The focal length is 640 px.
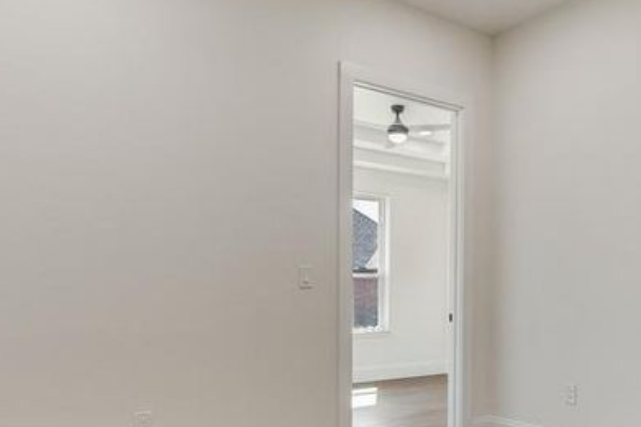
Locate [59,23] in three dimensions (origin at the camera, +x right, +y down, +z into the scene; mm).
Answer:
(-1090, -797, 3147)

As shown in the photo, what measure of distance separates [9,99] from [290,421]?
6.52 feet

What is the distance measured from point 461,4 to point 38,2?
2322mm

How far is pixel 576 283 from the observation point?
3.71 meters

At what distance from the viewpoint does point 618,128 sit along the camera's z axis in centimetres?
355

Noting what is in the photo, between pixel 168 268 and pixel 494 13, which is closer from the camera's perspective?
pixel 168 268

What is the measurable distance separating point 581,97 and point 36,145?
2.93 m

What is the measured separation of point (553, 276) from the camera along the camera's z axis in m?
3.88

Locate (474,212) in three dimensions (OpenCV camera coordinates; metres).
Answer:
(1.08, 0.00, 4.33)

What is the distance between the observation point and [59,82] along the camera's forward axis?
3.11 meters

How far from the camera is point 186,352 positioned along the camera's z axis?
3.23 m

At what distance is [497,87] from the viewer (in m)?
4.48

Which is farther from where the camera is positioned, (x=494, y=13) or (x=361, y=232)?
(x=361, y=232)

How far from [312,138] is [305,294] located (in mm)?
870

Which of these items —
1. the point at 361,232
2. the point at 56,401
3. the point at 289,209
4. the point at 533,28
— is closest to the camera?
the point at 56,401

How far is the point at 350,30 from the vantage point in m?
3.91

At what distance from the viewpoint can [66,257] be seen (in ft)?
9.94

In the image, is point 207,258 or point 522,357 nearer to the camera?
point 207,258

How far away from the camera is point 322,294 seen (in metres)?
3.62

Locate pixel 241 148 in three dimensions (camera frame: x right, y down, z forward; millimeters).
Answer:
(-372, -315, 3499)

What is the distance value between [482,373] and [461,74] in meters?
2.05

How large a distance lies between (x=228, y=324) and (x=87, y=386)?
27.5 inches

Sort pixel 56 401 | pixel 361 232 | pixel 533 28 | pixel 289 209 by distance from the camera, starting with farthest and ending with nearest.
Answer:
1. pixel 361 232
2. pixel 533 28
3. pixel 289 209
4. pixel 56 401
